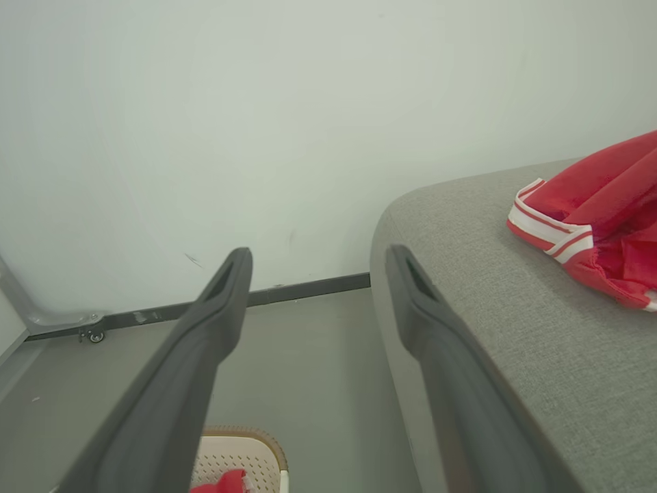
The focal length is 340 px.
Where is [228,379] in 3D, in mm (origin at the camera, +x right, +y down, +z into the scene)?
(-211, 283, 709)

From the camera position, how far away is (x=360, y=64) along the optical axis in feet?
2.099

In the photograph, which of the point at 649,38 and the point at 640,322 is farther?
the point at 649,38

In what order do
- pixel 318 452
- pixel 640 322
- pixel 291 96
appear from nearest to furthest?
pixel 640 322 → pixel 318 452 → pixel 291 96

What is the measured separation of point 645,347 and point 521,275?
98 mm

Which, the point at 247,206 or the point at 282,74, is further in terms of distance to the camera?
the point at 247,206

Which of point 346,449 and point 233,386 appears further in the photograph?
point 233,386

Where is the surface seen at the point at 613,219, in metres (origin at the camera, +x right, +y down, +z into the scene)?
(0.208, -0.020, 0.262)

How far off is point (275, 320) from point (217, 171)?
383 millimetres

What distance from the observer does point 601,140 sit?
744 millimetres

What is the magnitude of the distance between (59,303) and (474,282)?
1019 mm

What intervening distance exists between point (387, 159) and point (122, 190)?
1.940 feet

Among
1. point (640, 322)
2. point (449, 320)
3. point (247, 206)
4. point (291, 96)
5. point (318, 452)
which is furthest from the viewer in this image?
point (247, 206)

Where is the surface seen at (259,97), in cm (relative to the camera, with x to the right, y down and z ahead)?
(-13.6, -29.1, 65.6)

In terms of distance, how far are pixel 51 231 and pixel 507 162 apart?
1.055 meters

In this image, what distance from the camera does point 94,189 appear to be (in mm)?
720

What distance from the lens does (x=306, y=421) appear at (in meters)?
0.608

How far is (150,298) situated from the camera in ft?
2.877

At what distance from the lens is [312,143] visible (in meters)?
0.711

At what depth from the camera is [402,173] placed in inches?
29.93

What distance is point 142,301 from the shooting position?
2.892 ft

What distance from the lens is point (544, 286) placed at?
29.3 centimetres

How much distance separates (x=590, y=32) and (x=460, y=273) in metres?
0.615
